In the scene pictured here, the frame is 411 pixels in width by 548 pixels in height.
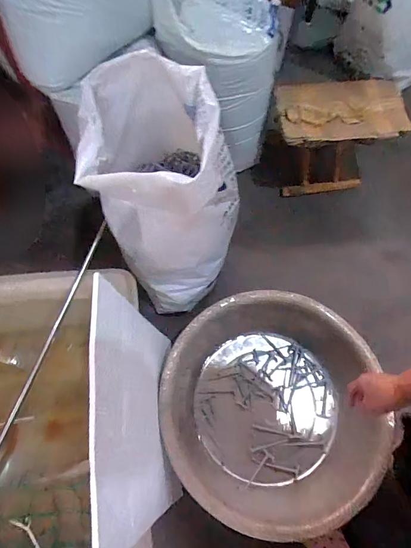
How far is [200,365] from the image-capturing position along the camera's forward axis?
1.007 meters

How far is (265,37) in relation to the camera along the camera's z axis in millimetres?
1004

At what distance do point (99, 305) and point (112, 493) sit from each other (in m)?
0.279

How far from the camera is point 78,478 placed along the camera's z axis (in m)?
0.751

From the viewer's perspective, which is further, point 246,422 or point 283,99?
point 283,99

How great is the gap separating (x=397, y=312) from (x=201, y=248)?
0.987 meters

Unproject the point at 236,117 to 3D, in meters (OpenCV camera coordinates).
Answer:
(0.101, -0.504, 1.132)

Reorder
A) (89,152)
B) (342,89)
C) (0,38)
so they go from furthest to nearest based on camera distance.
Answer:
1. (342,89)
2. (0,38)
3. (89,152)

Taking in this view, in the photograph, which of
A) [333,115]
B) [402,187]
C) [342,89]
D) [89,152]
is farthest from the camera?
[402,187]

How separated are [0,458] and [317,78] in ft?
5.637

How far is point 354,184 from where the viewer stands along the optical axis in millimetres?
1327

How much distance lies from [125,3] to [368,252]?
1.171 meters

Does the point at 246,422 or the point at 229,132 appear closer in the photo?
the point at 246,422

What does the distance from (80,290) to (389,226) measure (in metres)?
1.471

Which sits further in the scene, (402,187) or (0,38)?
(402,187)

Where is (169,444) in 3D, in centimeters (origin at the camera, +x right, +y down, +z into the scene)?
(-8.5, 40.2, 83.0)

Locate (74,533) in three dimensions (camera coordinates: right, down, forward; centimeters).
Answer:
(-26.7, 52.8, 71.4)

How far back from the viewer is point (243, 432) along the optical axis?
0.965 m

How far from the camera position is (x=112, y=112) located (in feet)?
2.676

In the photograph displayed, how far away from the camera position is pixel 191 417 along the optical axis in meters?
0.950

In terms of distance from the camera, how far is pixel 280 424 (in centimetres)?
97.6

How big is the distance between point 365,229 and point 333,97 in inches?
28.70

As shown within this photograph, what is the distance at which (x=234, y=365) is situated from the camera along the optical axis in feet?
3.421
